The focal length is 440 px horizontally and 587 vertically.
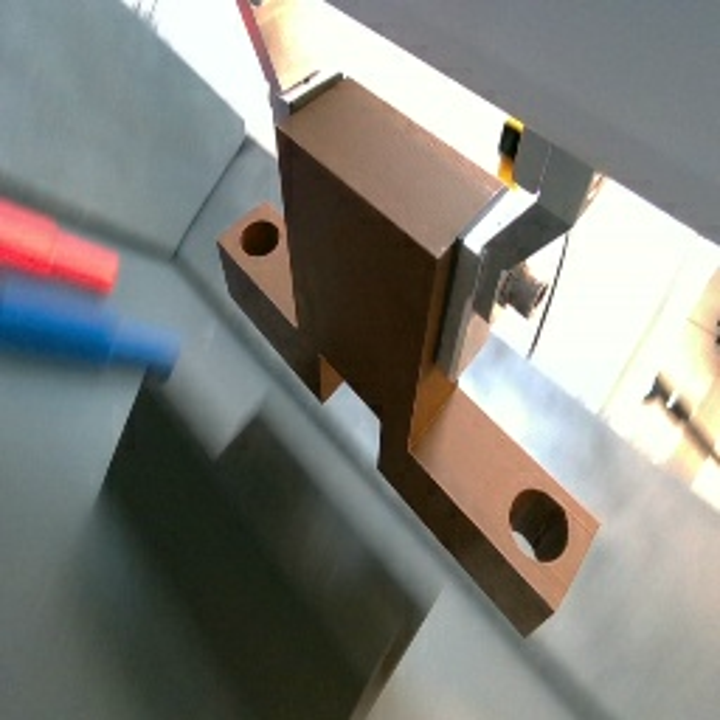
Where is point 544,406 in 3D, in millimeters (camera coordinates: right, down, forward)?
(183, 31, 416)

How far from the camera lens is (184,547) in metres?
0.16

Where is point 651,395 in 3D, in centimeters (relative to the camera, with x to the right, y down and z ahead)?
(41.8, 3.3, 60.9)

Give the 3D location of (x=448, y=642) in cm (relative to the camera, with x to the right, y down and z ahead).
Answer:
(5.8, 12.4, 26.0)

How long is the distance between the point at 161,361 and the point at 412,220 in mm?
214

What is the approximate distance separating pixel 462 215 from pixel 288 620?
104 mm

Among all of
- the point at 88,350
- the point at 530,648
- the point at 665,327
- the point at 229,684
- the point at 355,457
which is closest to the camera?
the point at 229,684

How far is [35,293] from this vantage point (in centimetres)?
26.2

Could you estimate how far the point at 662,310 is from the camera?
1.836 ft

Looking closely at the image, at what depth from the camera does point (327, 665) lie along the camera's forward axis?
130 mm

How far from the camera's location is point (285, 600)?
0.14 meters

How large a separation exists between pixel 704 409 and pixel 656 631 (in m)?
2.65

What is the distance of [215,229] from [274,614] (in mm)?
452

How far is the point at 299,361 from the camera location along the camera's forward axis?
199 millimetres

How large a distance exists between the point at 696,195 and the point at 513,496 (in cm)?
10.9

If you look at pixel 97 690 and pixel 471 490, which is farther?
pixel 471 490

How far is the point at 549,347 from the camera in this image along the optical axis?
0.62 metres

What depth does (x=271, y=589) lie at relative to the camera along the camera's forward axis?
14.0 cm

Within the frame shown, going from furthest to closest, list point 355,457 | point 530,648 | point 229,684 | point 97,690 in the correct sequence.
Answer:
point 355,457 > point 530,648 > point 229,684 > point 97,690

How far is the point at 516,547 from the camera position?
0.15 metres

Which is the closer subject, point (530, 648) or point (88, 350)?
point (88, 350)

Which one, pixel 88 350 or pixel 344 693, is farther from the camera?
pixel 88 350

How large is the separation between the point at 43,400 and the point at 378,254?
0.559ft
